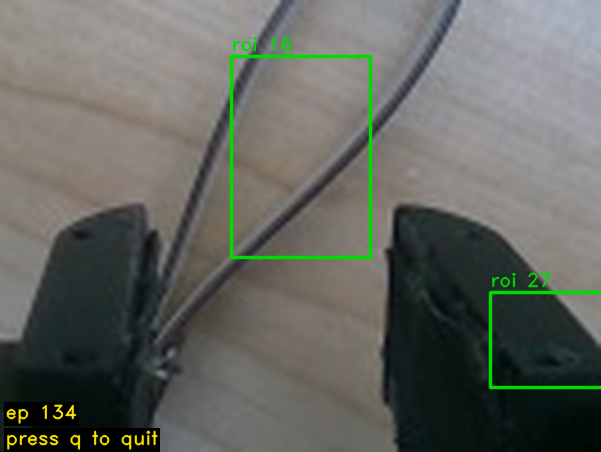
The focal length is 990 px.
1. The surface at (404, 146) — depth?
14.9 cm
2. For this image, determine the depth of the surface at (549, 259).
15.1 cm
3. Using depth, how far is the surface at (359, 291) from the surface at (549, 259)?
2.8 cm
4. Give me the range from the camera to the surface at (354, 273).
15.1 cm
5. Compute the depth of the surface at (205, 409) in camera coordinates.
15.4 cm
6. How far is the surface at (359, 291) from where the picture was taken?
15.1 cm
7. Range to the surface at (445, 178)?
14.9 cm
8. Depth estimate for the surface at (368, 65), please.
14.7 cm
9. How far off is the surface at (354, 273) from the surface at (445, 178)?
1.9 cm
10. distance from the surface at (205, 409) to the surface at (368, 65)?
5.8 cm
